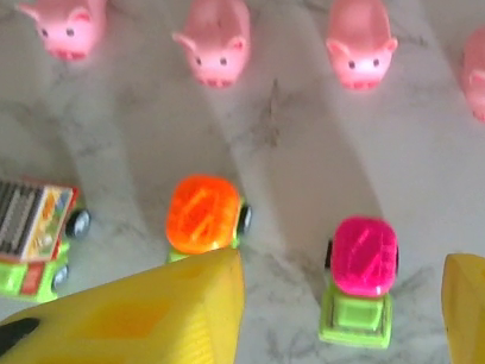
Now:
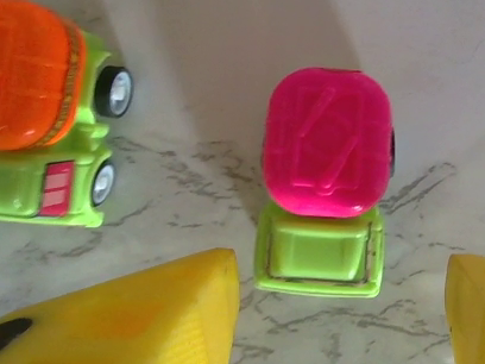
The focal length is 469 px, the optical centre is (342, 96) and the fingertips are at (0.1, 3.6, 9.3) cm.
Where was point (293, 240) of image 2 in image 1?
[345, 307]
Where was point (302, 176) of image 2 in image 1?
[352, 272]
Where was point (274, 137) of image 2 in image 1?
[337, 251]
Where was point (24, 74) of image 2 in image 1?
[219, 216]
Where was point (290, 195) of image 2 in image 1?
[345, 282]
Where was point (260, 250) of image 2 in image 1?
[325, 313]
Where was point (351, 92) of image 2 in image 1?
[377, 229]
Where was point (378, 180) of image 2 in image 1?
[389, 276]
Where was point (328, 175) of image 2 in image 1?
[364, 272]
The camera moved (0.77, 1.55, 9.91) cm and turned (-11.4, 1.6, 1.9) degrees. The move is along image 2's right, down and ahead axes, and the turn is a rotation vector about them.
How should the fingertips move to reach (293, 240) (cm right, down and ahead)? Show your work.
Match in image 1: (345, 307)
Lens distortion: small
With the camera's turn undone = (345, 307) rotated by (11.4, -1.6, -1.9) degrees = (337, 203)
Disparity in x = 337 - 293 = 44 px
Pixels from centre = 337 - 342 = -5 px
Depth = (focal length × move right - pixels from centre × move ahead) / disparity = (469 × 0.77 - (-5) × 9.91) / 44 = (361.13 - (-49.55)) / 44 = 410.68 / 44 = 9.3 cm
Right of the camera = (x - centre x) × depth / focal length = (293 - 342) × 9.3 / 469 = -1.0 cm
Down from the camera = (y - centre y) × depth / focal length = (240 - 96) × 9.3 / 469 = 2.9 cm
From the fingertips = (right, down, depth) - fingertips = (-1.0, 2.9, 9.3) - (0.1, 3.6, 9.3) = (-1.1, -0.7, 0.0) cm
Is that point where the fingertips would close? yes
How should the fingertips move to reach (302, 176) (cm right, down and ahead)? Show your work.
Match in image 1: (352, 272)
Lens distortion: small
With the camera's turn undone = (352, 272) rotated by (11.4, -1.6, -1.9) degrees = (343, 171)
Disparity in x = 343 - 302 = 41 px
Pixels from centre = 343 - 342 = 1 px
Depth = (focal length × move right - pixels from centre × move ahead) / disparity = (469 × 0.77 - 1 × 9.91) / 41 = (361.13 - 9.91) / 41 = 351.22 / 41 = 8.6 cm
Right of the camera = (x - centre x) × depth / focal length = (302 - 342) × 8.6 / 469 = -0.7 cm
Down from the camera = (y - centre y) × depth / focal length = (176 - 96) × 8.6 / 469 = 1.5 cm
From the fingertips = (right, down, depth) - fingertips = (-0.7, 1.5, 8.6) - (0.1, 3.6, 9.3) = (-0.8, -2.1, -0.7) cm
Is that point where the fingertips would close? no
